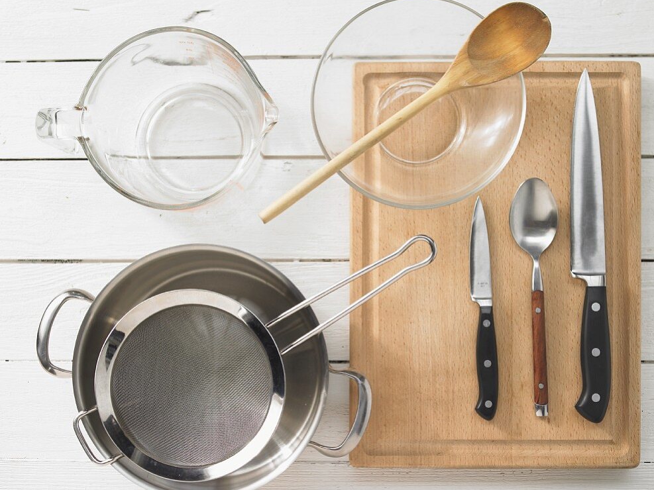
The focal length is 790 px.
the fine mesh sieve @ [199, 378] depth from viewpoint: 0.657 meters
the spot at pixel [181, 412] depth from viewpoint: 0.658 meters
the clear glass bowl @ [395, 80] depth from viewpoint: 0.693 meters
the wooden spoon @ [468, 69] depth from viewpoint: 0.643 meters
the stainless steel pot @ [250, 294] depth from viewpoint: 0.682 meters
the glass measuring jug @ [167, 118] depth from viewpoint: 0.711 meters
